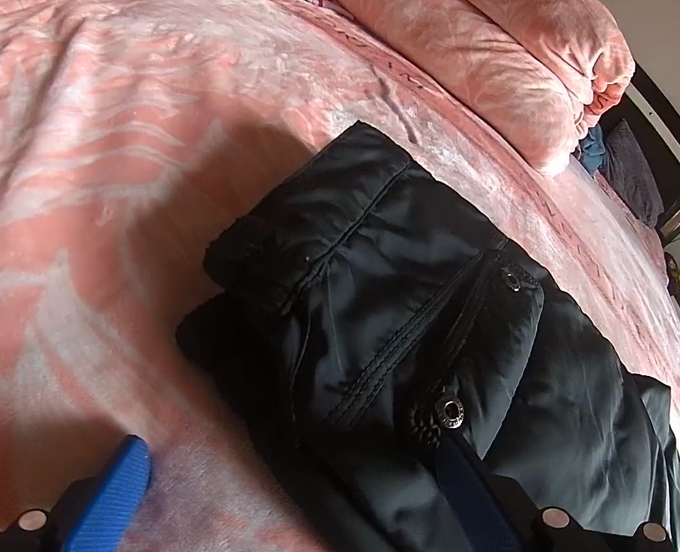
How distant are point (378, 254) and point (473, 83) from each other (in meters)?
0.57

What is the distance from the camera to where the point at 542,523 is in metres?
0.06

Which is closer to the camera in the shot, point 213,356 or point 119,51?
point 213,356

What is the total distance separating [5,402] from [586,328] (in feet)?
0.91

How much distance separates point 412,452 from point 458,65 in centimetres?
64.0

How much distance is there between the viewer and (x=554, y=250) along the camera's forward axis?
39.1 cm

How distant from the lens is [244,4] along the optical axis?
42.5 cm

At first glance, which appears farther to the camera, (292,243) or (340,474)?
(292,243)

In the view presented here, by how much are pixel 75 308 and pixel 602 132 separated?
190.5cm

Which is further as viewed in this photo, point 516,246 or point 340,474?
point 516,246

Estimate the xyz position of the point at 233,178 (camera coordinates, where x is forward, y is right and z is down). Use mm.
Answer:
(191, -52, -51)

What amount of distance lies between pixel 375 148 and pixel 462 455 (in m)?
0.15

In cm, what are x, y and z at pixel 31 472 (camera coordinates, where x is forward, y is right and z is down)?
(7.4, -8.5, 5.2)

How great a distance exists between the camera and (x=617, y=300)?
46.9 centimetres

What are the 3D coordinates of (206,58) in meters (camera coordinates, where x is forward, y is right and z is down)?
(0.261, -0.096, -0.173)

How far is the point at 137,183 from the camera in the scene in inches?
6.24

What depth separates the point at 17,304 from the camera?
0.324 feet

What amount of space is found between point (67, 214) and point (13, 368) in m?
0.07

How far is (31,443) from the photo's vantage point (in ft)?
0.26

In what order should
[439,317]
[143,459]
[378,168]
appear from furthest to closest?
[378,168] → [439,317] → [143,459]

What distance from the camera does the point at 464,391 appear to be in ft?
0.42

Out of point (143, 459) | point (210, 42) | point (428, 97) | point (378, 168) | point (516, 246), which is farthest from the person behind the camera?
point (428, 97)

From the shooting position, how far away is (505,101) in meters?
0.57
